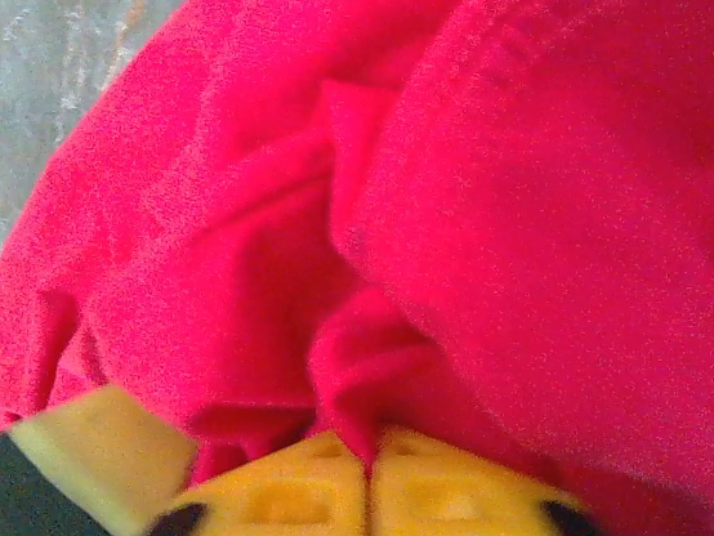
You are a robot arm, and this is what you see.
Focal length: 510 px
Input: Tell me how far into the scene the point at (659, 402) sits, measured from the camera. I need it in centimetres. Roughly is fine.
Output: About 6 cm.
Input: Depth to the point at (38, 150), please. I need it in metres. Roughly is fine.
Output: I'd estimate 0.25 m.
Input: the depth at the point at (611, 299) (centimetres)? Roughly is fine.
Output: Estimated at 6 cm.
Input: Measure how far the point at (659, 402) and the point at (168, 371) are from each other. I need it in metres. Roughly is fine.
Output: 0.08 m
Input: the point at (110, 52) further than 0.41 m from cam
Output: No
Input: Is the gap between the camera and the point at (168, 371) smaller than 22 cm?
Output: Yes
